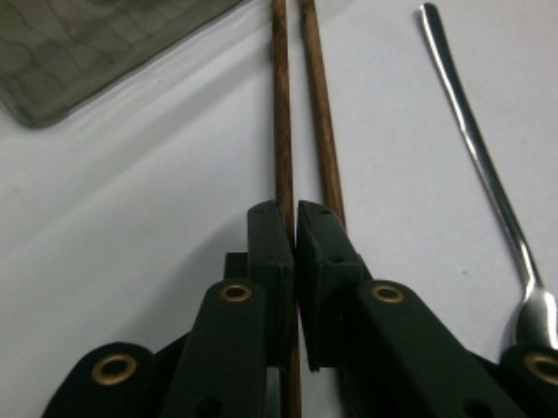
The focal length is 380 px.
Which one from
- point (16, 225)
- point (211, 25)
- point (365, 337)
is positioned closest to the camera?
point (365, 337)

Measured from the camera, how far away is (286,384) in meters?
0.085

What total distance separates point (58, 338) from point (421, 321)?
0.092m

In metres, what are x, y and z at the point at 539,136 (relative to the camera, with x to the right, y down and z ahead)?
(0.103, -0.029, 0.156)

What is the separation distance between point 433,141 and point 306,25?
7.5 centimetres

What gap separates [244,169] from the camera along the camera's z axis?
131mm

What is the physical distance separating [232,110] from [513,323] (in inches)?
4.58

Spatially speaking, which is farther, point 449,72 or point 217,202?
point 449,72

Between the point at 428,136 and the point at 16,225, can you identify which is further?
the point at 428,136

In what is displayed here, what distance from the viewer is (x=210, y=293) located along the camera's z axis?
0.070 metres

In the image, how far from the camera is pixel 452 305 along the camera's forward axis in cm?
11.9

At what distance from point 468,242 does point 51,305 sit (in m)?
0.131

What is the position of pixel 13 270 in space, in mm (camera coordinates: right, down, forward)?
(-78, 18, 105)

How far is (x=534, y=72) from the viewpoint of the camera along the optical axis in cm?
17.3

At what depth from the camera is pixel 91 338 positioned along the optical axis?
0.329 ft

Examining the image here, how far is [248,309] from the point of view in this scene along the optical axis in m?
0.066

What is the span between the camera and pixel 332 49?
163mm

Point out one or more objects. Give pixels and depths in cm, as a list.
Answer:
- metal spoon (476, 148): 14.8 cm
